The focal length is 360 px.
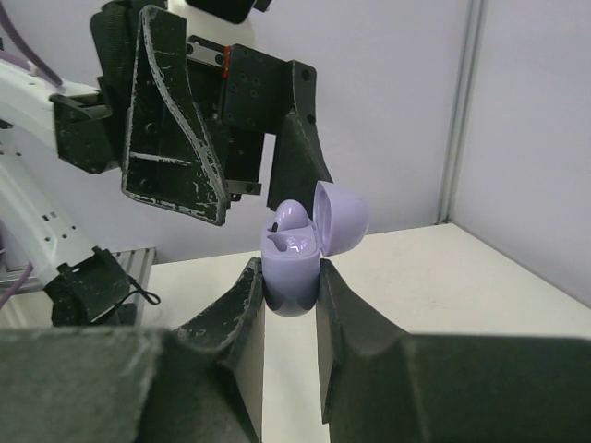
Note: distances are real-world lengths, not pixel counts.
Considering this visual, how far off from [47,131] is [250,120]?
0.695 feet

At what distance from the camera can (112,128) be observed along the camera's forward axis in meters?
0.291

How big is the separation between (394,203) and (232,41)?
0.736m

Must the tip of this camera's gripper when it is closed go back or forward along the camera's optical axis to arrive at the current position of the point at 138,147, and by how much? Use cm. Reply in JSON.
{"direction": "forward", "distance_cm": 4.0}

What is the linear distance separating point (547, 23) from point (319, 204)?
72.6cm

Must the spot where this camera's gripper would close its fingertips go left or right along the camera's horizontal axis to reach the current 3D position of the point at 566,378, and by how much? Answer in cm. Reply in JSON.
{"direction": "right", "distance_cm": 2.5}

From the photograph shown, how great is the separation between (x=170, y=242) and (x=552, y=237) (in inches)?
30.17

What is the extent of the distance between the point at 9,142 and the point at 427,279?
65.9 cm

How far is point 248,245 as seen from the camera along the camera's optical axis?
2.788 ft

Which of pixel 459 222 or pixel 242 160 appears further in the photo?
pixel 459 222

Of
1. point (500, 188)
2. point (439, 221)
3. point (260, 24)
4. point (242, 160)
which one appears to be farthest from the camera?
point (439, 221)

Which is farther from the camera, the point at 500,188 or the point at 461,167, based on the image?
the point at 461,167

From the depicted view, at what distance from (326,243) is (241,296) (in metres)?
0.034

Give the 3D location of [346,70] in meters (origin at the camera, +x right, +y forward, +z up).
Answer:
(0.104, 0.745, 0.319)

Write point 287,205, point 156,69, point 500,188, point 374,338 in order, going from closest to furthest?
point 374,338 → point 287,205 → point 156,69 → point 500,188

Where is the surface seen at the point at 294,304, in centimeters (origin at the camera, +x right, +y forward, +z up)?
(-0.1, 11.9, -2.6)

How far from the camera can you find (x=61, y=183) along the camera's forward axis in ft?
2.283

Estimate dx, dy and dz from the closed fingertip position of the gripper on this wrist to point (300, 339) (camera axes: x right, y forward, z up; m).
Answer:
(0.007, 0.375, -0.150)

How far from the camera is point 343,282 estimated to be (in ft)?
0.377

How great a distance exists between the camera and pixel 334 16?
69.6cm

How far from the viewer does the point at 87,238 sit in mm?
458

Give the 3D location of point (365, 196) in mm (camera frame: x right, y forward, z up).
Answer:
(166, 877, 68)

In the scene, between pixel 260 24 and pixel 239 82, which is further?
pixel 260 24

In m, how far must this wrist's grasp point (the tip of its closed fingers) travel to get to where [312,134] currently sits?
0.105

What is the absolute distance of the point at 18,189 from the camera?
1.364 feet

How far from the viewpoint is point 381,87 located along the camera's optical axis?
2.549 ft

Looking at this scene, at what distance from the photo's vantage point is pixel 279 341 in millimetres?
519
